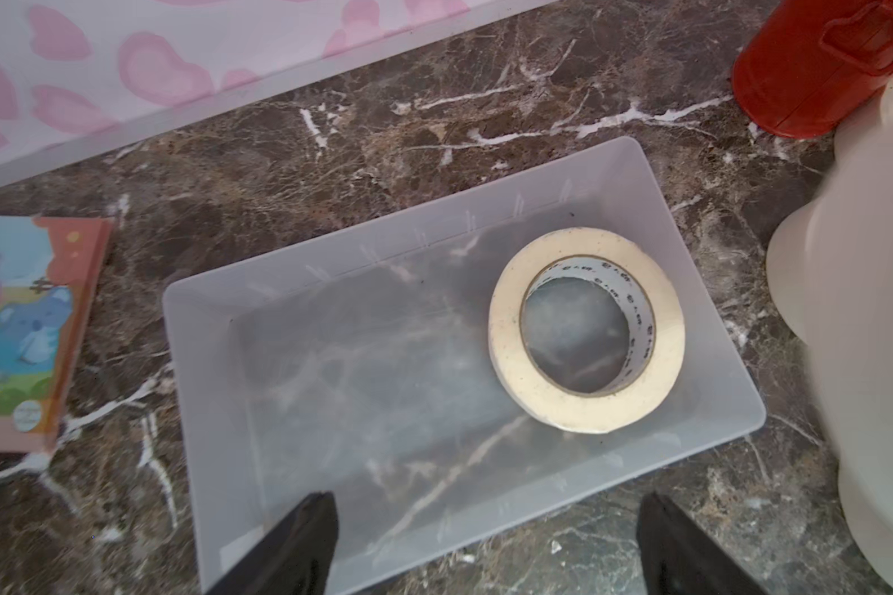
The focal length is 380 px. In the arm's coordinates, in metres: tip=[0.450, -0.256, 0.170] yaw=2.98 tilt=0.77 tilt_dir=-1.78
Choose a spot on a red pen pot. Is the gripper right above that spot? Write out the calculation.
Red pen pot: at (860, 17)
Going straight down, the gripper lands at: (476, 460)
Gap right in the image ≈ 0.216 m
Gap up in the image ≈ 0.227 m
Image right, in the arm's axes = (cos(yaw), sin(yaw)) = (cos(2.98), sin(2.98)) = (-0.987, 0.161)
Image up, in the arm's axes = (-sin(yaw), cos(yaw)) = (-0.161, -0.987)
Move = gap right * image right + gap up * image up = 0.216 * (-0.987, 0.161) + 0.227 * (-0.161, -0.987) = (-0.250, -0.189) m
Goal = tip + move = (0.450, -0.256) + (-0.250, -0.189) = (0.200, -0.445) m
Length of the move = sqrt((-0.250)^2 + (-0.189)^2) = 0.313 m
Lined up (within 0.02 m)? 0.313 >= 0.02, so no
